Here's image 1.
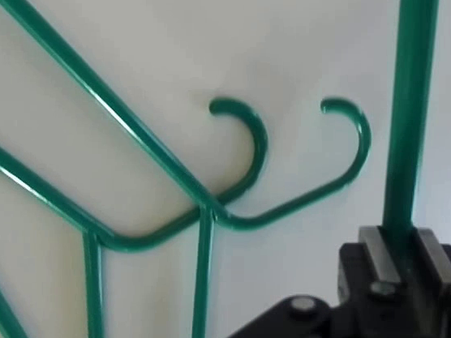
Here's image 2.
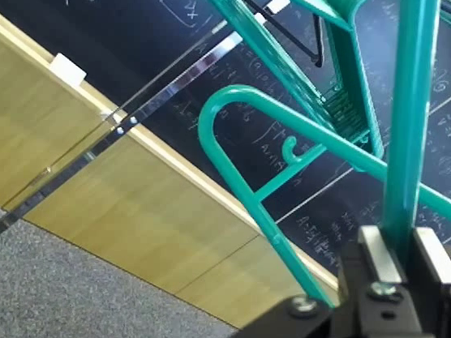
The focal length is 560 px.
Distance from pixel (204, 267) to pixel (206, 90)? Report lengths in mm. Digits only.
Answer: 1090
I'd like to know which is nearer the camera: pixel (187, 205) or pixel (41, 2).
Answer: pixel (41, 2)
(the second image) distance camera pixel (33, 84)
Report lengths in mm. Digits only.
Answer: 2090
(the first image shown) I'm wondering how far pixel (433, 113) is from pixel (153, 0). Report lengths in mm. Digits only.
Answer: 212
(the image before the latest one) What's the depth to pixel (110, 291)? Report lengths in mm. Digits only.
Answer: 313
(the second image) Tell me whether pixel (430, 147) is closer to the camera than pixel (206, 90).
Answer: No
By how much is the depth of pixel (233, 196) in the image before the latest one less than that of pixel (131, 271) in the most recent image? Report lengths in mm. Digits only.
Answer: 2580
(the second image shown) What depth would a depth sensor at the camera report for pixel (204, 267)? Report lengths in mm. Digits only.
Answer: 3008
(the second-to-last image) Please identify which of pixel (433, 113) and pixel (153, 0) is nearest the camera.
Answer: pixel (153, 0)
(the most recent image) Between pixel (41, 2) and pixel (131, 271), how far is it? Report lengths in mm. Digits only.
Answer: 1449
